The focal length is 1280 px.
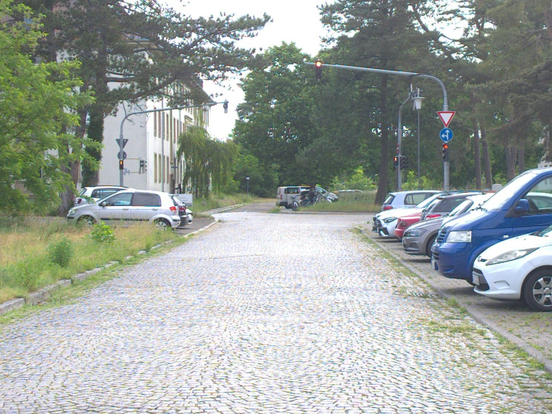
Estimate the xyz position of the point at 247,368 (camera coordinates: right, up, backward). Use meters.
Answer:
(-0.24, -1.35, -10.82)

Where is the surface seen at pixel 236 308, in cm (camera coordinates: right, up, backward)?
(-51, -130, -1655)

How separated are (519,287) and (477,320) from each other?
106 cm

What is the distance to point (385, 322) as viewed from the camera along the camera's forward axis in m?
15.3

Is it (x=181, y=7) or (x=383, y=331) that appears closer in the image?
(x=383, y=331)

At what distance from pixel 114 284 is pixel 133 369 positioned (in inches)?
429

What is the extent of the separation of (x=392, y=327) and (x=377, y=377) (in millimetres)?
4261

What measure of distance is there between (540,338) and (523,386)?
311cm

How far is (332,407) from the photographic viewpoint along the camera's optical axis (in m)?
8.96

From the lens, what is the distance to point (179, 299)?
17941mm

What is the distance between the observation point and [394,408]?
29.5 ft

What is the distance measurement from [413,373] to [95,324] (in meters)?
5.40

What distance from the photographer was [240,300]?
17.6 metres

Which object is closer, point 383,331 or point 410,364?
point 410,364

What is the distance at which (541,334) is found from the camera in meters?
14.3

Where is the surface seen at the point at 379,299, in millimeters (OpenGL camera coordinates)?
(1502, -1328, -18625)

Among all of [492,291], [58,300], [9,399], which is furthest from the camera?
[58,300]

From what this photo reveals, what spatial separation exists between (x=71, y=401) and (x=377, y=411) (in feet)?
7.39

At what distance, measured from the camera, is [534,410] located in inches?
369

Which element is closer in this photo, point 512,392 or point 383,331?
point 512,392

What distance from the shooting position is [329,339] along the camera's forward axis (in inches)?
518

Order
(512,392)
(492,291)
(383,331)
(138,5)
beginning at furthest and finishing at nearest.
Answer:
1. (138,5)
2. (492,291)
3. (383,331)
4. (512,392)

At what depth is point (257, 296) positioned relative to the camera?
18.4 metres
